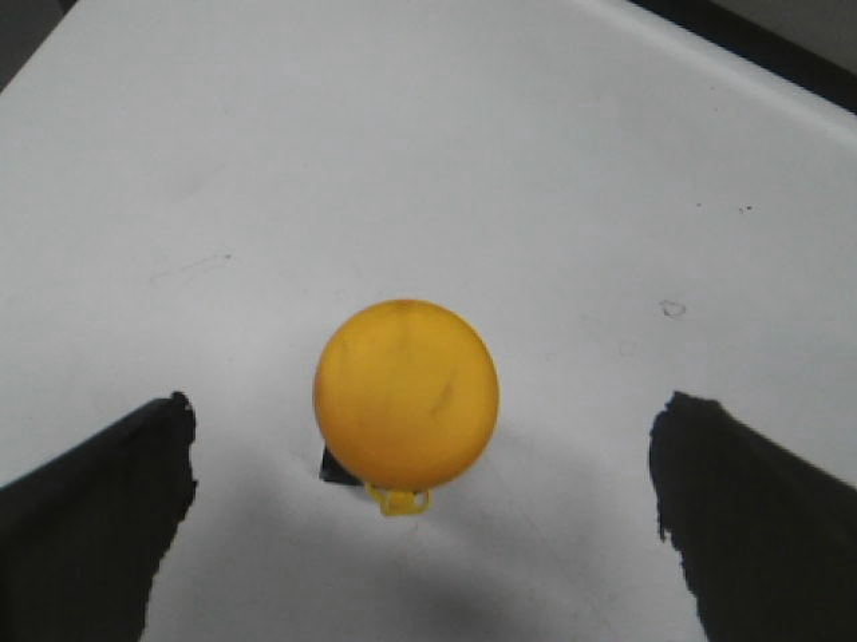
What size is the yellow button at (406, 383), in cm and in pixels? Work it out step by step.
Actual size ~ 3.9 cm
Opposite edges: (398, 490), (414, 300)
Apparent size = sqrt((414 - 398)**2 + (490 - 300)**2) = 191 px
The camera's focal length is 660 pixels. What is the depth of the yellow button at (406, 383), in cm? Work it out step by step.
Depth = focal length * actual size / apparent size = 660 * 3.9 / 191 = 13.5 cm
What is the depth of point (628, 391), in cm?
21.9
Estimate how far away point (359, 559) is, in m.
0.190
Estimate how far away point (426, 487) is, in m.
0.131
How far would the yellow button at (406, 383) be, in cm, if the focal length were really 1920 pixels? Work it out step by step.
Depth = focal length * actual size / apparent size = 1920 * 3.9 / 191 = 39.2 cm
